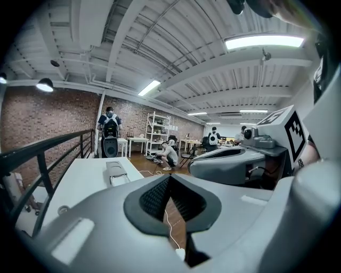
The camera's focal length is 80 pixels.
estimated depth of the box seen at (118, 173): 0.41 m
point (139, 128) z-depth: 3.43 m
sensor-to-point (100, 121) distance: 1.37 m
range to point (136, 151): 3.30 m
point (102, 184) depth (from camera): 0.34 m
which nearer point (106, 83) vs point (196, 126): point (106, 83)
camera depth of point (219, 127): 4.89 m
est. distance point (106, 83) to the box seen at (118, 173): 3.03 m
